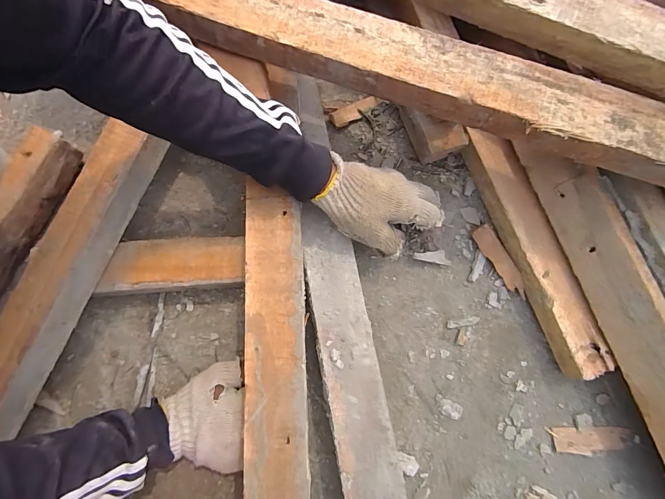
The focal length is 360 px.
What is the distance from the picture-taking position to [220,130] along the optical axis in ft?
0.98

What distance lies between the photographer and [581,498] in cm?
41.9

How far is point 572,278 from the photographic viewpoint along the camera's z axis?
42.6 centimetres

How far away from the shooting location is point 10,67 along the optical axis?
214 millimetres

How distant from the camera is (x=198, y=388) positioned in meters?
0.39

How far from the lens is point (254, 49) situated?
352 millimetres

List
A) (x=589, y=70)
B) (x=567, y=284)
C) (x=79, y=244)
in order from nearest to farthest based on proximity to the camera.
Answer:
(x=589, y=70), (x=79, y=244), (x=567, y=284)

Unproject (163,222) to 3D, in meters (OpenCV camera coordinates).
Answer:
(-0.221, -0.036, 0.479)

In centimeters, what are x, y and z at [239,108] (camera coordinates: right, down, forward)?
(-7.7, -11.6, 30.1)

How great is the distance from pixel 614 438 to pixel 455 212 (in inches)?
12.95

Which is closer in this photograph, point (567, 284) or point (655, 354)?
point (655, 354)

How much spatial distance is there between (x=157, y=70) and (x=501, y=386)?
479mm

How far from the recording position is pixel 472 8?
0.33 meters

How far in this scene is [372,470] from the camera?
1.177 ft

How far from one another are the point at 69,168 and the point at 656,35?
632 millimetres

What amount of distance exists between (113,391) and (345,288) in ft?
1.00

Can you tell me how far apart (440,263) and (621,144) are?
215 millimetres

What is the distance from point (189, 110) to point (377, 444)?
13.74 inches

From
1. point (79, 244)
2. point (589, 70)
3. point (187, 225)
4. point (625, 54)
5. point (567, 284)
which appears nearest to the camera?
point (625, 54)

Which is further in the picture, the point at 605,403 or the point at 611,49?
the point at 605,403

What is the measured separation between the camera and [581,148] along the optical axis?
33.5 centimetres

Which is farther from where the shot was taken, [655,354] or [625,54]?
[655,354]

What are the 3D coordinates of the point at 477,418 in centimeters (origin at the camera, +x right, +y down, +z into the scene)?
(17.3, 20.1, 43.6)
